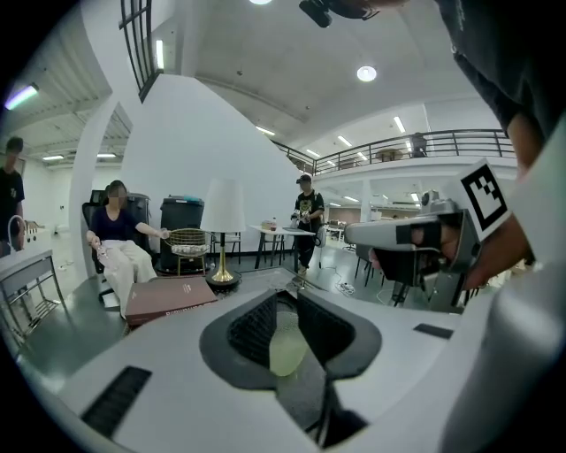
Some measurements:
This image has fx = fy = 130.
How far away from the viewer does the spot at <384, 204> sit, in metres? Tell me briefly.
The spot at <384, 204> appears at a camera distance of 3.479m.
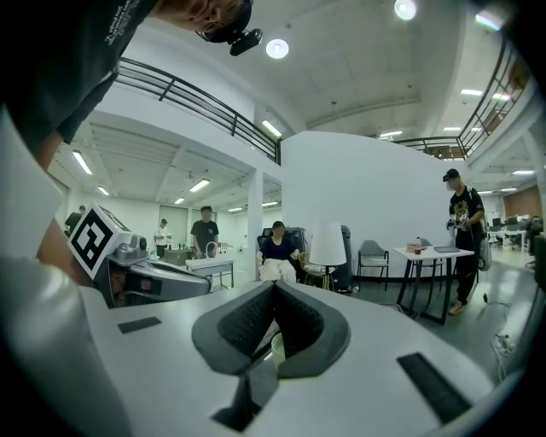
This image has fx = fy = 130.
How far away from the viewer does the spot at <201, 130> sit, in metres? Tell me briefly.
The spot at <201, 130> appears at a camera distance of 1.713m.
